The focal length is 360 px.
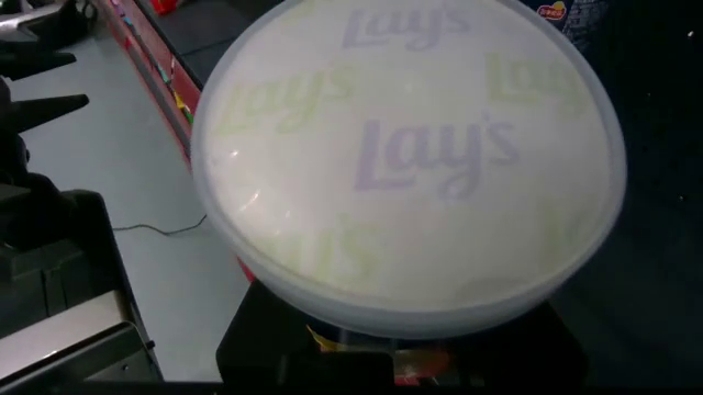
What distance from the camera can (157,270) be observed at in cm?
137.9

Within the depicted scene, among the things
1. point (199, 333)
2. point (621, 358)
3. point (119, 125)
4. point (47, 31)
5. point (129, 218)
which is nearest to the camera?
point (621, 358)

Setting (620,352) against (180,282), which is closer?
(620,352)

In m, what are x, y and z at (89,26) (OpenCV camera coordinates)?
(-1.805, -1.200, 2.494)

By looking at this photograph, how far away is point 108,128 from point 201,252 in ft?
3.284

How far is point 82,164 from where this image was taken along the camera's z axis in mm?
1724

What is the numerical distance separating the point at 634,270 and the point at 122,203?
1.776m

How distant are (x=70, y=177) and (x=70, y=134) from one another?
31.8 cm

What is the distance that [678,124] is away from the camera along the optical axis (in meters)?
0.303

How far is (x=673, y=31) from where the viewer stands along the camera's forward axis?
28.0 centimetres

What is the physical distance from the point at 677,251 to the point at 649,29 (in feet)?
0.610

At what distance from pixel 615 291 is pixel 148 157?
1875mm

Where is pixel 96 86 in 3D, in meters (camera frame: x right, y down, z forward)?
(-1.473, -0.659, 2.089)

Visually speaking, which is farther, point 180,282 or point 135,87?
point 135,87

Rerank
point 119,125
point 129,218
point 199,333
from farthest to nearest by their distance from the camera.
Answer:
point 119,125 → point 129,218 → point 199,333

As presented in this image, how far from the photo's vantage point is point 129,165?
5.588 feet

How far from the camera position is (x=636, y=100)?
1.051ft

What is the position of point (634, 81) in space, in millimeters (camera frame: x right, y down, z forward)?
(251, -104, 316)

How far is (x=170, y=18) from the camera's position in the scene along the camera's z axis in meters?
0.635

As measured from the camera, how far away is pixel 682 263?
0.294m

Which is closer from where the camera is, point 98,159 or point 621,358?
point 621,358

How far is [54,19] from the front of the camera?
228.6 centimetres

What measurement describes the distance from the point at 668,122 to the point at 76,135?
229.0cm
